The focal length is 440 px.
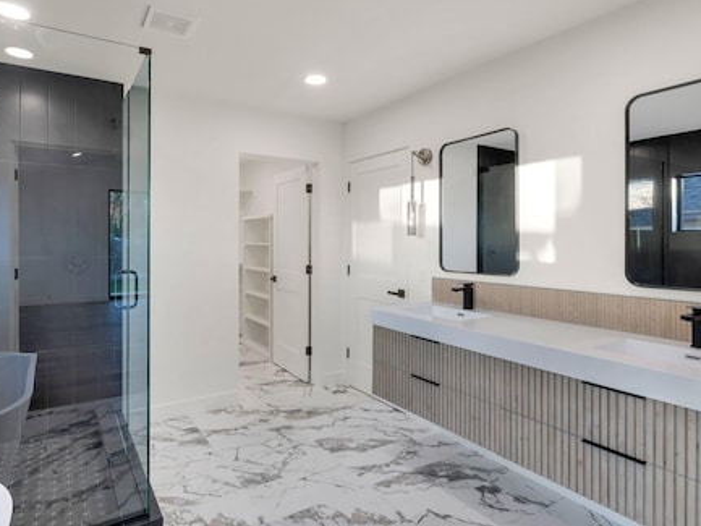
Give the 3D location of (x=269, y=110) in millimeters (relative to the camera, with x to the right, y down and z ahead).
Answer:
(-698, -1295, 3644)

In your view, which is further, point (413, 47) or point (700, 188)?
point (413, 47)

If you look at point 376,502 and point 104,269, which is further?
point 104,269

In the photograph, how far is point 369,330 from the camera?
389 cm

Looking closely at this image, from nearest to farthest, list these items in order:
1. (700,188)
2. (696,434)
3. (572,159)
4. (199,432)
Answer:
(696,434), (700,188), (572,159), (199,432)

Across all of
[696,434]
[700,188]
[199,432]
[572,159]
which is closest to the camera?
[696,434]

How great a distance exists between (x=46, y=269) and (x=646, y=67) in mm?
3407

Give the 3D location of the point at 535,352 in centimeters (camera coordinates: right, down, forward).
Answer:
(77, 37, 198)

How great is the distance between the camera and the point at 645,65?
214 centimetres

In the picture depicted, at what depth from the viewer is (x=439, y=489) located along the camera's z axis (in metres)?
2.47

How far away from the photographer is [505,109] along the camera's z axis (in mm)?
2745

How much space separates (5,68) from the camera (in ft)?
8.00

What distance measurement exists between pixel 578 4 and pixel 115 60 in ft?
8.29

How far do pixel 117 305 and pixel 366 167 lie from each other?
2.26 meters

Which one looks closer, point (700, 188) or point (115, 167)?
point (700, 188)

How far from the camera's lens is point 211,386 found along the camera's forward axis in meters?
3.49

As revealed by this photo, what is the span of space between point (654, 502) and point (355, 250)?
2.71 m

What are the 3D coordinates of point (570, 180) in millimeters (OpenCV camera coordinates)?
(1157, -448, 2454)

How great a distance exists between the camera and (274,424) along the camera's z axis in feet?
10.6

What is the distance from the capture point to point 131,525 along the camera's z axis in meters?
1.91

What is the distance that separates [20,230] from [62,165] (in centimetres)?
46

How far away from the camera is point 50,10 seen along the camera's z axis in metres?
1.98

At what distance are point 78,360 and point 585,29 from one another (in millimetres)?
3499
